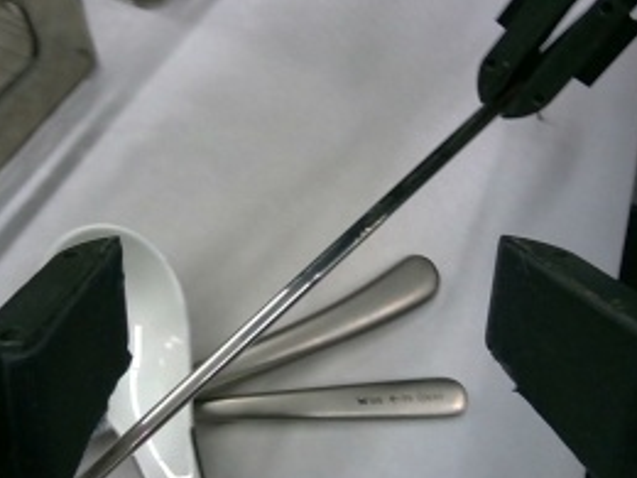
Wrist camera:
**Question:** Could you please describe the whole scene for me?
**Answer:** The photo looks down on a pale surface with two silver-coloured utensil handles and a glossy white, spoon-shaped item. A thin, shiny rod runs diagonally across the view to a black mechanical part at the top right. Dark gripper jaws show at the left and right edges, and part of a greyish object is in the top left corner.

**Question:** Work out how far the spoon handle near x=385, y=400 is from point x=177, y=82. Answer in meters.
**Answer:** ~0.165 m

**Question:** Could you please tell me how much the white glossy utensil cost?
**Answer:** I'm sorry, but the price can't be determined from a photo.

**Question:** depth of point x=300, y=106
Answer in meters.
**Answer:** ~0.243 m

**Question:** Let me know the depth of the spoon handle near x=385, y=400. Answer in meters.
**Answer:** ~0.183 m

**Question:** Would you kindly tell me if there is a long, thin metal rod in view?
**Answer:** Yes, there is.

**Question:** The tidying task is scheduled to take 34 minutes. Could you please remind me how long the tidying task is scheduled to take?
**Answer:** 34 minutes.

